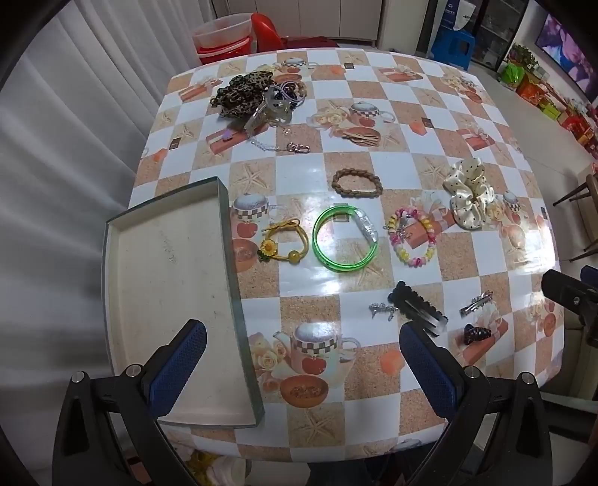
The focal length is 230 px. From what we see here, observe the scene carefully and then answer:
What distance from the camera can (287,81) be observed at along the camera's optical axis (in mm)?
315

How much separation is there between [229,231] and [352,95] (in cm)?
31.6

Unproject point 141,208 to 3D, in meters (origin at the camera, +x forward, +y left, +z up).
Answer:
(0.270, 0.230, 0.068)

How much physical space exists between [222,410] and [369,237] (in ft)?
0.916

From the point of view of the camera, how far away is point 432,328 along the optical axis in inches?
9.11

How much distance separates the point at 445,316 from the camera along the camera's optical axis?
0.780ft

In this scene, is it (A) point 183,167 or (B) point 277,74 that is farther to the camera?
(B) point 277,74

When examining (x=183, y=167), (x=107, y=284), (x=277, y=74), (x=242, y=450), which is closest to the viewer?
(x=242, y=450)

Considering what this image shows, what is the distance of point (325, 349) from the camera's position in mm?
240

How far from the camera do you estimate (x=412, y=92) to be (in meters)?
0.331

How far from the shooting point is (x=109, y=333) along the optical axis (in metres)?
0.238

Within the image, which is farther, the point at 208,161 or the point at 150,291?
the point at 208,161

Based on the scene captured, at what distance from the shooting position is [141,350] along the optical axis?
24.8cm

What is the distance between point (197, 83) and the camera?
36.7cm

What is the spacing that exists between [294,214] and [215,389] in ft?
0.781

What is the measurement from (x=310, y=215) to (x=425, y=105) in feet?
1.071

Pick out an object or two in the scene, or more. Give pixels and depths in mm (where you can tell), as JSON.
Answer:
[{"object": "yellow flower bracelet", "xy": [280, 243]}, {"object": "beaded bracelet", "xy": [413, 237]}, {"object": "green bangle", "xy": [346, 239]}, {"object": "brown braided band", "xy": [357, 182]}, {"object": "red bin", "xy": [225, 51]}, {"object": "shallow empty tray", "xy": [123, 262], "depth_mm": 282}]

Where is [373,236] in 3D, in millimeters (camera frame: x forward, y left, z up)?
(268, -87, 24)
